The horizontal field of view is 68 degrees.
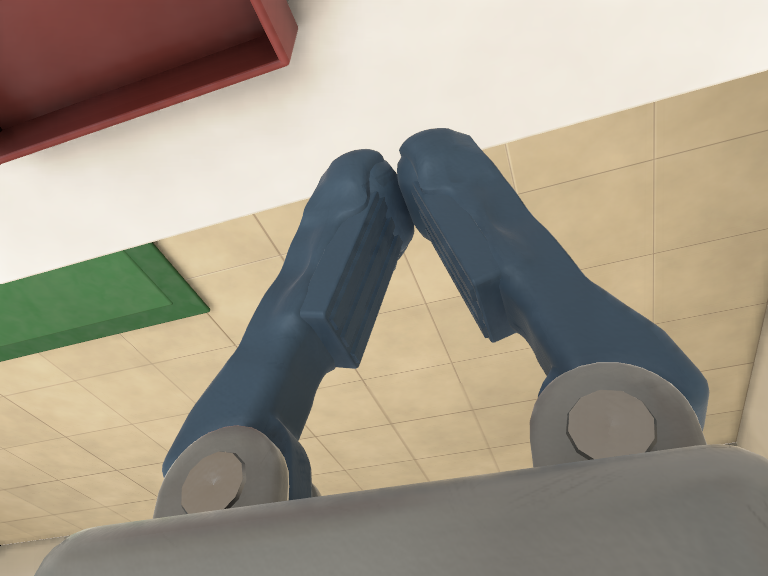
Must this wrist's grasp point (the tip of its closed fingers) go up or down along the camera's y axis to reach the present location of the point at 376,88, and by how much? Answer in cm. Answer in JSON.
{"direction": "up", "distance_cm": 5.2}

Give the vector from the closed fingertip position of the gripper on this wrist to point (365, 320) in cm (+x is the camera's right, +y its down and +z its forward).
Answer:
(-0.8, 2.9, -1.8)

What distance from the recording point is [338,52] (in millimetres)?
205

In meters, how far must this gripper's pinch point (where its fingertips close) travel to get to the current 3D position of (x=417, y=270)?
1.38

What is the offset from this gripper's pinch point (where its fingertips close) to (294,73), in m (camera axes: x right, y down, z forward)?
(-0.038, -0.056, 0.090)

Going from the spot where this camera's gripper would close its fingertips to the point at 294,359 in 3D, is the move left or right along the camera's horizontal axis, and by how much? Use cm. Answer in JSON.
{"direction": "left", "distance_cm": 1.9}

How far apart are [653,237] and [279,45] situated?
1.42 metres

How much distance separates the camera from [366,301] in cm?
10.3

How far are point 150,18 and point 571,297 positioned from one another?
0.594 feet

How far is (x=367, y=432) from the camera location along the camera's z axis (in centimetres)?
212.8

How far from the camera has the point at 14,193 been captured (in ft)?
0.83

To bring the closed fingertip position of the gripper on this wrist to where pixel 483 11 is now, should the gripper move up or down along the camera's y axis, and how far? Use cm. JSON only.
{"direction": "up", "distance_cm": 7.1}

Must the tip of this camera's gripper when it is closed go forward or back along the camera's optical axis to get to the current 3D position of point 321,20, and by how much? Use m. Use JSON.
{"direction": "forward", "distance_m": 0.076}

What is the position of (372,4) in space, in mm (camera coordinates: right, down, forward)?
(-4, -96, 193)

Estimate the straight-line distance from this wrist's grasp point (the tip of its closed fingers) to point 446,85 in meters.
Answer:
0.11

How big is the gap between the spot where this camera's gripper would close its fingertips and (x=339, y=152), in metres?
0.12

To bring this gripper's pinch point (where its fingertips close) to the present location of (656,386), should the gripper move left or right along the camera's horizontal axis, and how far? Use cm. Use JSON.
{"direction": "right", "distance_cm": 2.6}

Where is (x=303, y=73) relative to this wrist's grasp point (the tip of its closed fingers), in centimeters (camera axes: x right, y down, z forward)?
(-3.4, -5.6, 9.0)

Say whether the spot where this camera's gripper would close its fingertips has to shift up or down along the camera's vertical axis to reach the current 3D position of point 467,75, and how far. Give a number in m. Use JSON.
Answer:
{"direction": "up", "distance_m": 0.056}

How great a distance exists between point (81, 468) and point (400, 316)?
1.63 m
